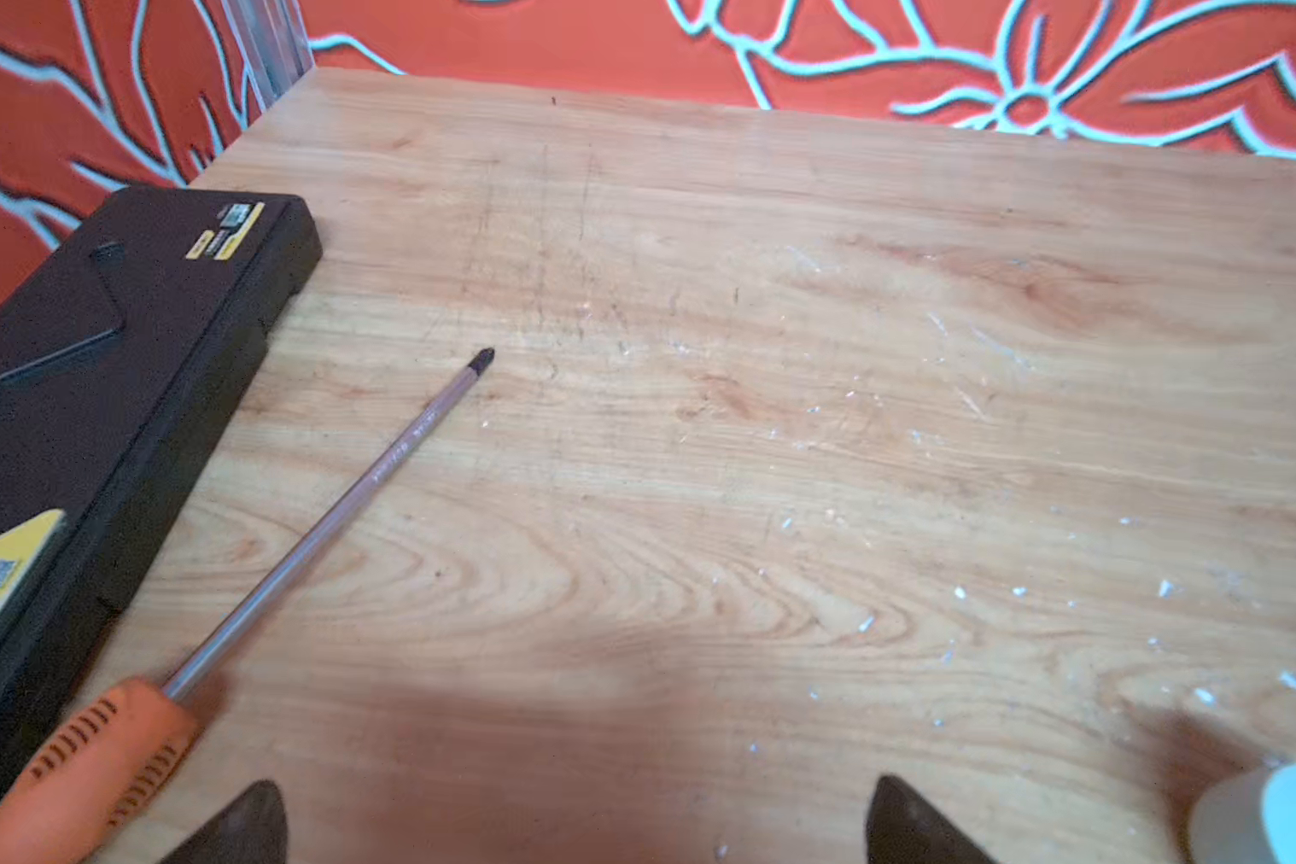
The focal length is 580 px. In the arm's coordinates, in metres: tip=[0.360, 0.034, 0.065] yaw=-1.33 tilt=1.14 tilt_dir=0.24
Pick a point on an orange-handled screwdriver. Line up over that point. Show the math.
Orange-handled screwdriver: pixel (97, 767)
Going straight down, the gripper lands at: (571, 857)
Offset right in the picture ≈ -0.105 m
Offset up in the picture ≈ 0.013 m
Picture right, in the arm's axes = (cos(yaw), sin(yaw)) = (cos(-1.33), sin(-1.33)) = (0.238, -0.971)
Picture up, in the arm's axes = (-sin(yaw), cos(yaw)) = (0.971, 0.238)
Move = offset right · picture right + offset up · picture up = -0.105 · (0.238, -0.971) + 0.013 · (0.971, 0.238) = (-0.012, 0.105) m
Goal = tip + move = (0.360, 0.034) + (-0.012, 0.105) = (0.348, 0.139) m
Length of the move = √((-0.012)² + 0.105²) = 0.106 m
Lined up before moving (within 0.02 m)? 0.106 ≥ 0.02, so no
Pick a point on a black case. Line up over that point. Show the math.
Black case: pixel (8, 411)
Going straight down, the gripper lands at: (571, 857)
Offset right in the picture ≈ -0.183 m
Offset up in the picture ≈ 0.114 m
Picture right, in the arm's axes = (cos(yaw), sin(yaw)) = (cos(-1.33), sin(-1.33)) = (0.238, -0.971)
Picture up, in the arm's axes = (-sin(yaw), cos(yaw)) = (0.971, 0.238)
Move = offset right · picture right + offset up · picture up = -0.183 · (0.238, -0.971) + 0.114 · (0.971, 0.238) = (0.067, 0.205) m
Goal = tip + move = (0.360, 0.034) + (0.067, 0.205) = (0.427, 0.239) m
Length of the move = √(0.067² + 0.205²) = 0.216 m
Lined up before moving (within 0.02 m)? 0.216 ≥ 0.02, so no
